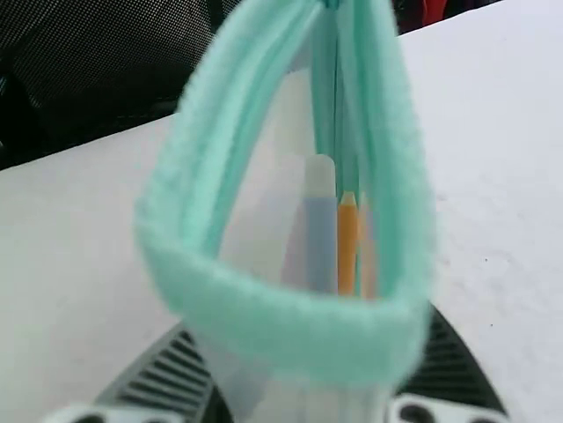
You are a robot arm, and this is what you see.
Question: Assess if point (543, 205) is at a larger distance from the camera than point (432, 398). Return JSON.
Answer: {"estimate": true}

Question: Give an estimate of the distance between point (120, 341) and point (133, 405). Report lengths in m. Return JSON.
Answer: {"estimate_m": 0.230}

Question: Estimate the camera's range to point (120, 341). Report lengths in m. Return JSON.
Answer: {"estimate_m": 0.266}

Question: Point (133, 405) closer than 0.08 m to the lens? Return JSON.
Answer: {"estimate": true}

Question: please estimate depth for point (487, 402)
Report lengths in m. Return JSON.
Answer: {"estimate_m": 0.062}

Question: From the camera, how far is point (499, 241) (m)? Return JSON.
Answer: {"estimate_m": 0.270}

